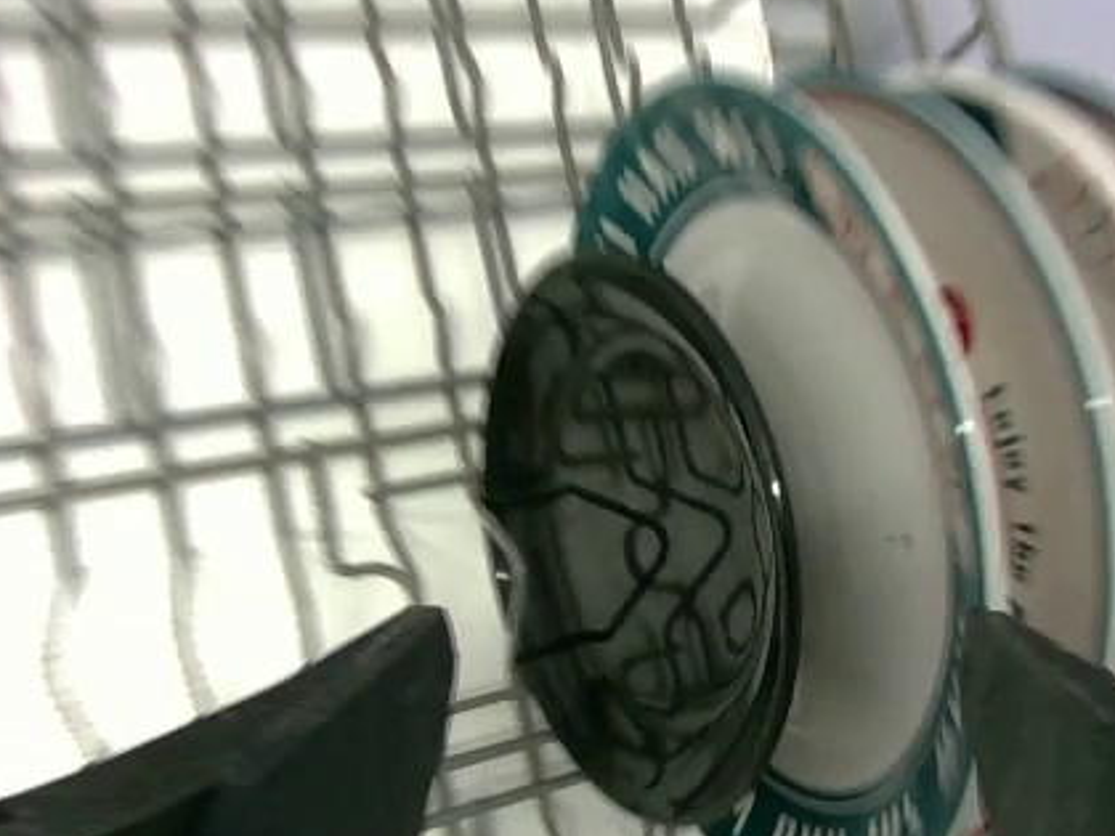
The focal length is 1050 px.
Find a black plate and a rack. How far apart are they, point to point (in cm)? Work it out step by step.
Black plate: pixel (646, 571), depth ≈ 26.1 cm
Rack: pixel (179, 253), depth ≈ 31.5 cm
Difference across the image ≈ 17.1 cm
Depth difference = 31.5 - 26.1 = 5.4 cm
Distance = √(difference across the image² + depth difference²) = √(17.1² + 5.4²) = 17.9 cm
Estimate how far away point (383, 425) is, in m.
0.328
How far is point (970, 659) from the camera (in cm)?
14.1
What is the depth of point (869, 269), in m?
0.200
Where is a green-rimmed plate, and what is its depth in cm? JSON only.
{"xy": [856, 622], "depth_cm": 22.5}
